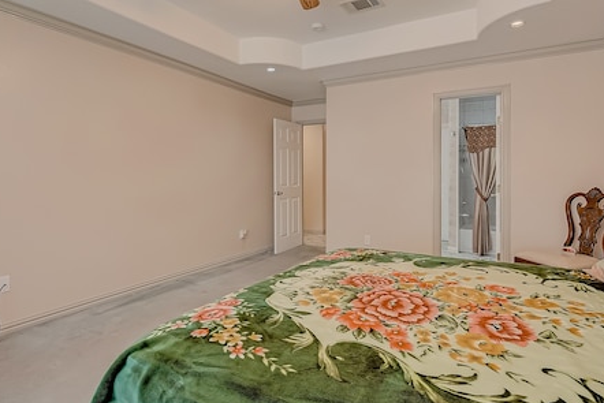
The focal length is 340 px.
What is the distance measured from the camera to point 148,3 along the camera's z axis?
2.77 metres

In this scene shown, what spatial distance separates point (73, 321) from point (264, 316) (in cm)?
225

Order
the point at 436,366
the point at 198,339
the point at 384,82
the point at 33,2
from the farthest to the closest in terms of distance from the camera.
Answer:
the point at 384,82 > the point at 33,2 > the point at 198,339 > the point at 436,366

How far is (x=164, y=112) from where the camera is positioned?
3633 millimetres

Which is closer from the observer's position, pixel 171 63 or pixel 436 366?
pixel 436 366

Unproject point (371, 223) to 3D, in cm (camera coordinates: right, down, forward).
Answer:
(85, 25, 425)

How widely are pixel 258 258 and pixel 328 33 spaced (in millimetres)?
2986

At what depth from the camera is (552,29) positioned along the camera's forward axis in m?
2.78

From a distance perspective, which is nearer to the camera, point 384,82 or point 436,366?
point 436,366

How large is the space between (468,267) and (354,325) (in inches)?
42.7

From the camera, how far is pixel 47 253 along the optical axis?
2788 millimetres

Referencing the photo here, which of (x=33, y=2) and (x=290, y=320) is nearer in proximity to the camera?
(x=290, y=320)

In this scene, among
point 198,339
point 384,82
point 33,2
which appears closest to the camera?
point 198,339

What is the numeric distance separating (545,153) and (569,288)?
2.24m

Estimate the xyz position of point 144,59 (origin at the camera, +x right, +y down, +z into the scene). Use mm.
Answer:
(-1588, -1441, 3399)

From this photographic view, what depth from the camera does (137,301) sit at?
127 inches

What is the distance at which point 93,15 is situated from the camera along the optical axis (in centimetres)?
262

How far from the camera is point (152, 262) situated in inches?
142

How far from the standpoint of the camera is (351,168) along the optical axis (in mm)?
4324

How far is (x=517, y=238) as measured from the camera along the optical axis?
3.48 m

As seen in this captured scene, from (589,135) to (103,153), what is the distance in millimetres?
4500

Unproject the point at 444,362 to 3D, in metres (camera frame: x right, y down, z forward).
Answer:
(0.42, 0.47, 1.03)

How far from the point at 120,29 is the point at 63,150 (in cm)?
113
